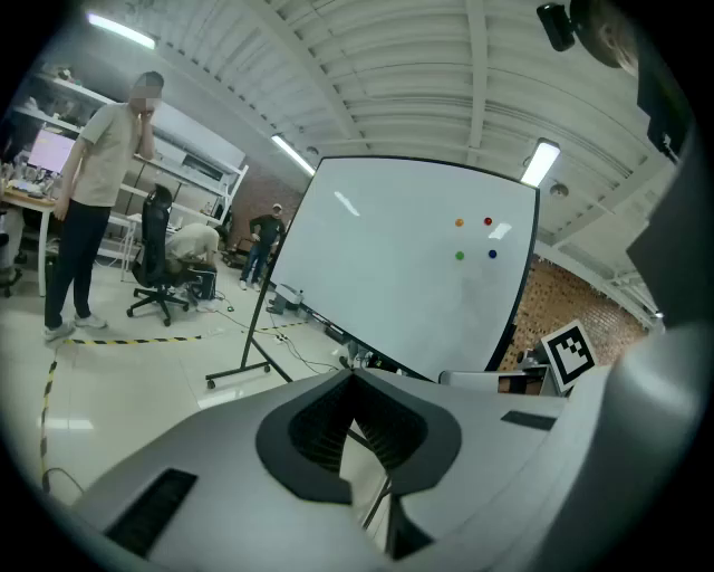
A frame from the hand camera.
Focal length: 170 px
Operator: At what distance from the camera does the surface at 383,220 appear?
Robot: 0.73 m
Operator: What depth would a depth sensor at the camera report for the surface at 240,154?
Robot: 3.55 m
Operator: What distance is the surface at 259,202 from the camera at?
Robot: 4.40 m
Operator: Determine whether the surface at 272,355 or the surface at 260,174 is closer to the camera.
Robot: the surface at 272,355
